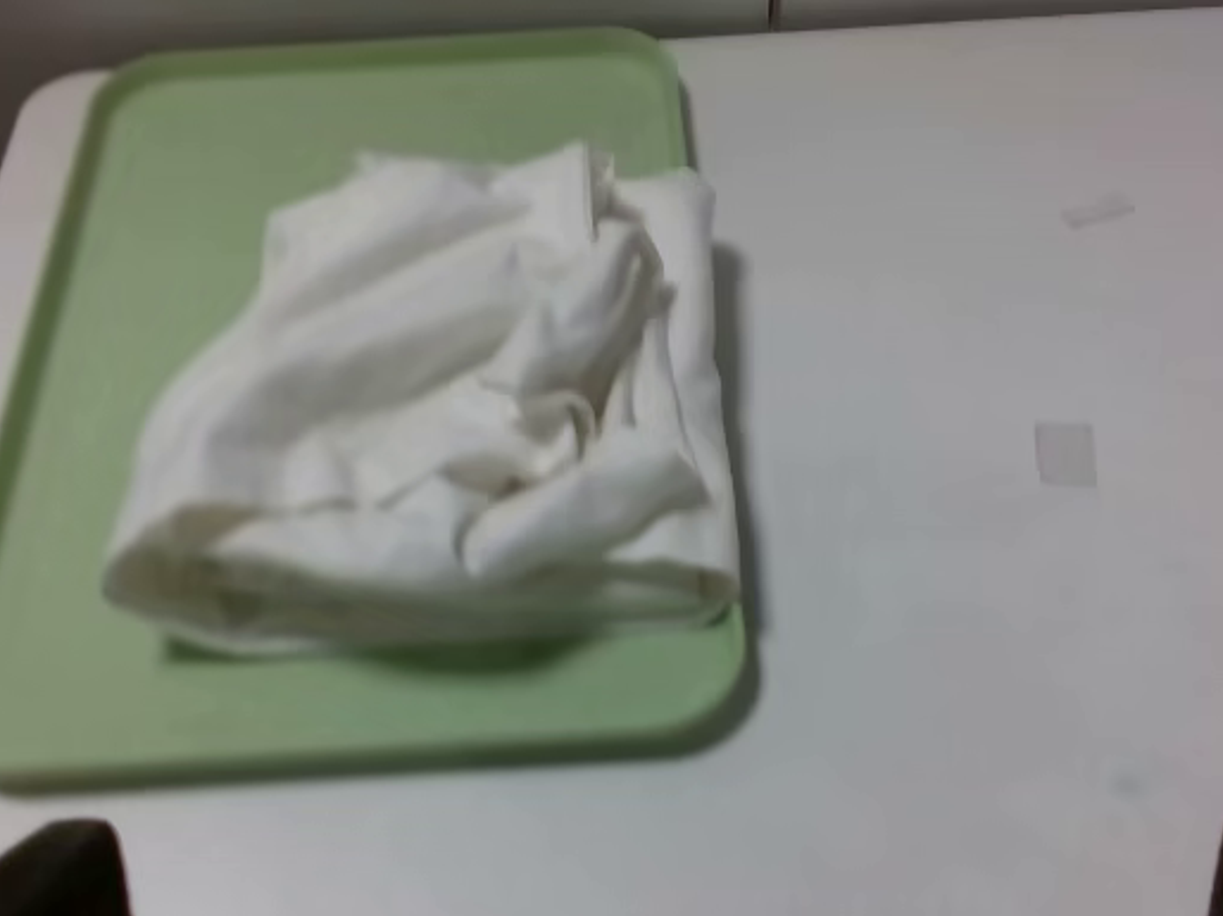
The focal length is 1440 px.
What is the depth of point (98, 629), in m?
0.491
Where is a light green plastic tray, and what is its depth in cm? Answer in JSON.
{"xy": [55, 691], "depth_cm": 47.6}
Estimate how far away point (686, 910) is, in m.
0.420
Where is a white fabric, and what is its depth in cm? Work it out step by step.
Pixel: (450, 429)
Edges: (150, 416), (717, 375)
Span in pixels = √((717 - 150)² + (416 - 375)²) = 568 px
Physical span ≈ 18.8 cm
Distance = focal length × physical span / span in pixels = 1440 × 18.8 / 568 = 47.7 cm
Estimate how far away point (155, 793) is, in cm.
45.2
